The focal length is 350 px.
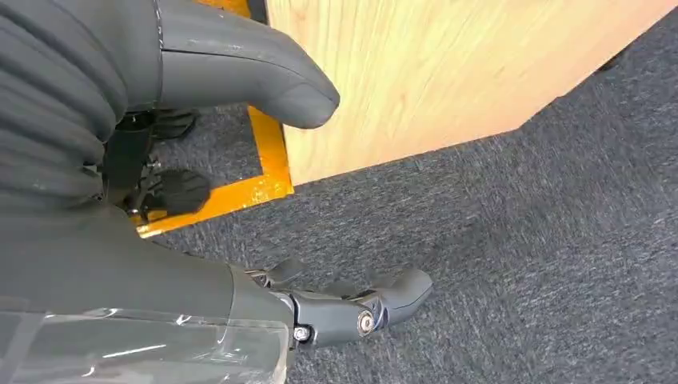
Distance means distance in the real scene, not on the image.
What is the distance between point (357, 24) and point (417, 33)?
8.2 centimetres

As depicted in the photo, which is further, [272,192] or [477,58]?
[272,192]

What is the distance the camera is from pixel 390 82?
1.568ft

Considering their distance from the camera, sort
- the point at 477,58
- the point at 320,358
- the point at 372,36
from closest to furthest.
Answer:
the point at 372,36 < the point at 477,58 < the point at 320,358

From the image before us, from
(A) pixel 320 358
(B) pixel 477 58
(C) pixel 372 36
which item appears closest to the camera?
(C) pixel 372 36

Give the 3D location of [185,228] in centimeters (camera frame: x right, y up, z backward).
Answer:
(-32.8, -7.2, -73.5)

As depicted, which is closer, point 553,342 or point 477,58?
point 477,58

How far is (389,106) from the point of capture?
549 millimetres

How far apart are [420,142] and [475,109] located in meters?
0.13

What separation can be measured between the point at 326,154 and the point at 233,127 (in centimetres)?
27.4

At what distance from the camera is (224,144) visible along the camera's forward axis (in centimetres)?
78.9

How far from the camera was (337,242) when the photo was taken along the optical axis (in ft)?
2.46

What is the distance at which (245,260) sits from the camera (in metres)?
0.73

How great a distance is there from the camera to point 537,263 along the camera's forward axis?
0.77 m

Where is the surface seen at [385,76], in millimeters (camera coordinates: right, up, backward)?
(63, 158, -463)

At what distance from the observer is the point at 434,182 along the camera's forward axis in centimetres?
80.2

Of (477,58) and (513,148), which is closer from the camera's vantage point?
(477,58)

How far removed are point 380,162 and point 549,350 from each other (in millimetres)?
534

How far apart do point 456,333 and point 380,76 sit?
0.55 m

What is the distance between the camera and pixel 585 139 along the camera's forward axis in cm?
86.1

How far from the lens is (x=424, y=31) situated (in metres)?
0.40

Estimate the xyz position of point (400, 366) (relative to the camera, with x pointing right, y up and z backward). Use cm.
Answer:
(12.5, -34.8, -69.5)

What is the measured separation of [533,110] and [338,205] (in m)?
0.48
